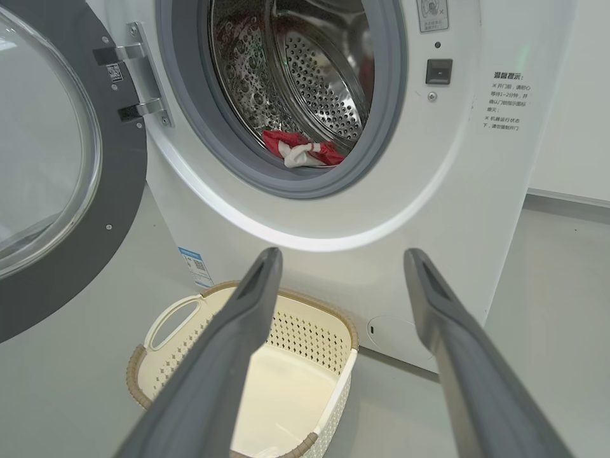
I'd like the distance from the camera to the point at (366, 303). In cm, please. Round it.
43

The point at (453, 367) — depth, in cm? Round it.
7

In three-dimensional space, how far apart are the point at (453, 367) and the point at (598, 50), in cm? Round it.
85

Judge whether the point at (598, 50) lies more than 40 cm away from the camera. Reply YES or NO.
YES

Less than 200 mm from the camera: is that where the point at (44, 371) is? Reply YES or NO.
NO

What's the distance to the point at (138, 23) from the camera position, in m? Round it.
0.40

